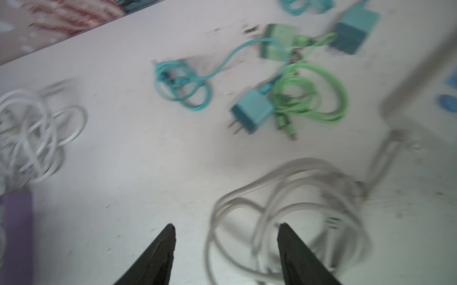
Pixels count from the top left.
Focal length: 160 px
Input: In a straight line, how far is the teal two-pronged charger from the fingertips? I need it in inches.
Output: 5.7
